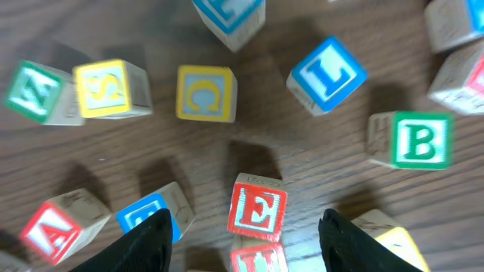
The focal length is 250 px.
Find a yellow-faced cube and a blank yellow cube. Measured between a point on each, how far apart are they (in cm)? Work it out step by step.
Yellow-faced cube: at (207, 82), depth ≈ 13.6 cm
Blank yellow cube: at (380, 227), depth ≈ 13.9 cm
Offset across the image ≈ 12.7 cm
Depth offset = 13.9 − 13.6 = 0.3 cm
Total distance = √(offset across the image² + depth offset²) = √(12.7² + 0.3²) = 12.7 cm
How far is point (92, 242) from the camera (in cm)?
17.5
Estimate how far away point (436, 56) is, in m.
0.156
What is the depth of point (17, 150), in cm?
17.7
